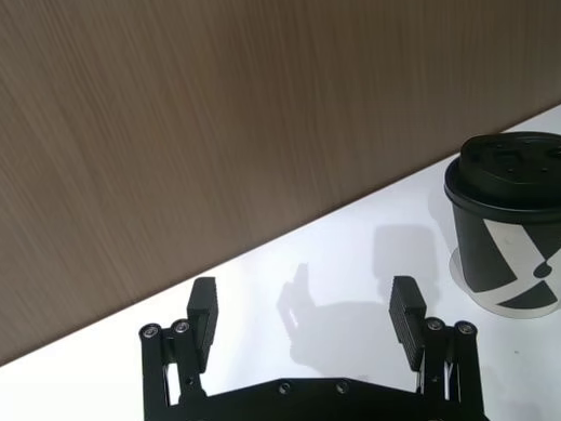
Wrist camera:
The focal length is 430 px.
point 75,1 depth (from camera) ... 11 in
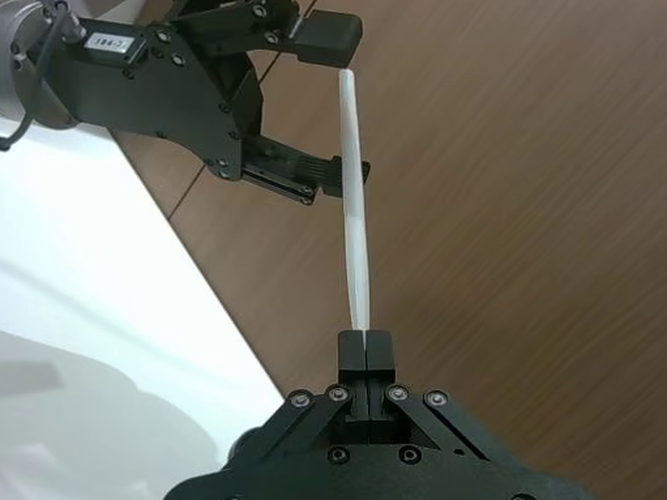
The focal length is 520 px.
point 484,208 depth (from camera) ... 20 in
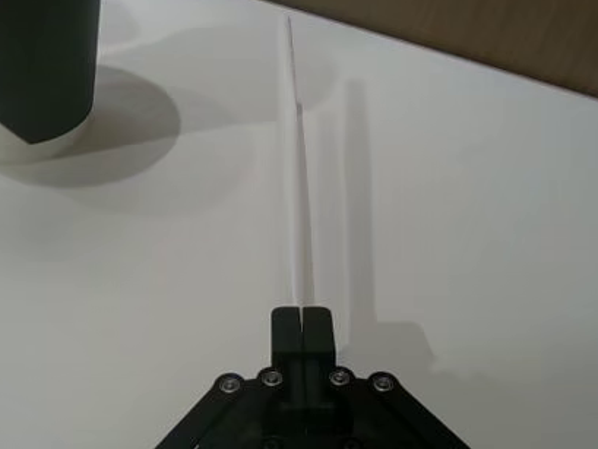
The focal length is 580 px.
point 16,315 depth (from camera) ... 7 in
